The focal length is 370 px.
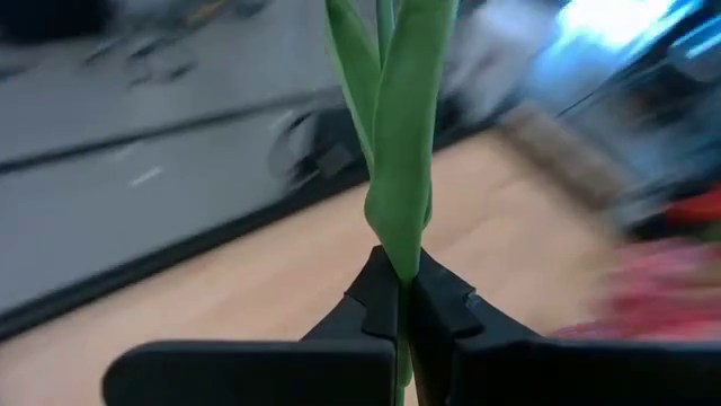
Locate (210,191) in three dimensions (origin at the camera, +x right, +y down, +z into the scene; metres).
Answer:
(-0.646, -0.064, 1.531)

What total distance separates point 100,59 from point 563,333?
7.717 ft

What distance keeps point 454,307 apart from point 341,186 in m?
0.48

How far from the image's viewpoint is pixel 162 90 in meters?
1.85

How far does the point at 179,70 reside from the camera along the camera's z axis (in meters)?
2.00

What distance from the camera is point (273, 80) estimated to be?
7.068 ft

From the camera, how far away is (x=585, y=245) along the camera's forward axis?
61.8cm

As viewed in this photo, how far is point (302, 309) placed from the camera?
1.376ft

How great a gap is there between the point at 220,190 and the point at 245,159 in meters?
0.22

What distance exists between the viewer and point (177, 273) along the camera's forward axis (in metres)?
0.41

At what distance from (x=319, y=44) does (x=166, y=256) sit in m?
2.47

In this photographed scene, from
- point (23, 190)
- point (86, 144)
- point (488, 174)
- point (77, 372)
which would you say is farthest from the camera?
point (86, 144)

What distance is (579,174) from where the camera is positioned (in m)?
0.72

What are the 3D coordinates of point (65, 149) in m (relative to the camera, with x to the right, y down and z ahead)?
(-1.223, -0.233, 1.481)

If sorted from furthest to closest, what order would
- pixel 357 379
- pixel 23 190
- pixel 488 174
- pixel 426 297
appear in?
1. pixel 23 190
2. pixel 488 174
3. pixel 426 297
4. pixel 357 379

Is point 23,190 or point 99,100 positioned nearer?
point 23,190

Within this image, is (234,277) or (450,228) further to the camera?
(450,228)

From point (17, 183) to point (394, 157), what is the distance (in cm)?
179.2

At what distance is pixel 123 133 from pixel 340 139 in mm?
1113

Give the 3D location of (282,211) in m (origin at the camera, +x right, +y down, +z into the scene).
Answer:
(-0.109, 0.007, 0.490)

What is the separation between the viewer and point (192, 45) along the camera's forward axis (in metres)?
2.16

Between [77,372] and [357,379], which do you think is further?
[77,372]

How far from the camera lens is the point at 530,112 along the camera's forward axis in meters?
0.83
